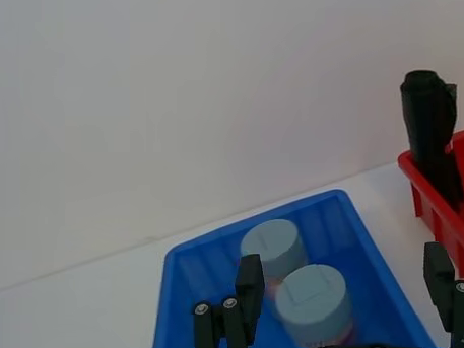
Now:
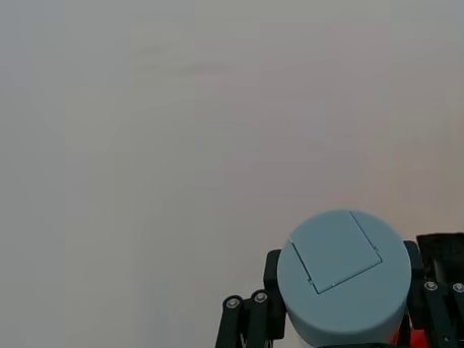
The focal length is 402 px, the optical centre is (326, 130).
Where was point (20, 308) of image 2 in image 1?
[143, 75]
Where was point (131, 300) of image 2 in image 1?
[222, 85]
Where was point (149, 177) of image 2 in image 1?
out of view
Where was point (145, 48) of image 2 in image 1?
out of view
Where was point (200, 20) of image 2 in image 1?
out of view
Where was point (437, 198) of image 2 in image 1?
out of view
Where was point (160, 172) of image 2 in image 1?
out of view
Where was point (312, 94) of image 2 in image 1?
out of view
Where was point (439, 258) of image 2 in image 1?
out of view
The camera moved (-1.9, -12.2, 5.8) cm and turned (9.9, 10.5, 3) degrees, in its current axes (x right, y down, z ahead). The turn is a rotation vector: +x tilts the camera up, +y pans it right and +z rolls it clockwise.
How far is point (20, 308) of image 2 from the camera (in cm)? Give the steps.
In image 1: (143, 75)
Lens distortion: small
Without the rotation = (143, 75) rotated by (-9.9, -10.5, -3) degrees = (45, 155)
Parallax in y = 155 - 308 = -153 px
Pixels from centre = 155 - 130 = 25 px
Depth = (focal length * move down - pixels from centre * move ahead) / parallax = (402 * (-12.2) - 25 * 5.8) / (-153) = (-4904.4 - 145) / (-153) = -5049.4 / (-153) = 33.0 cm
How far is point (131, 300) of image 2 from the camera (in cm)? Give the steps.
In image 1: (222, 85)
Lens distortion: small
Without the rotation = (222, 85) rotated by (-9.9, -10.5, -3) degrees = (138, 162)
Parallax in y = 162 - 300 = -138 px
Pixels from centre = 162 - 130 = 32 px
Depth = (focal length * move down - pixels from centre * move ahead) / parallax = (402 * (-12.2) - 32 * 5.8) / (-138) = (-4904.4 - 185.6) / (-138) = -5090 / (-138) = 36.9 cm
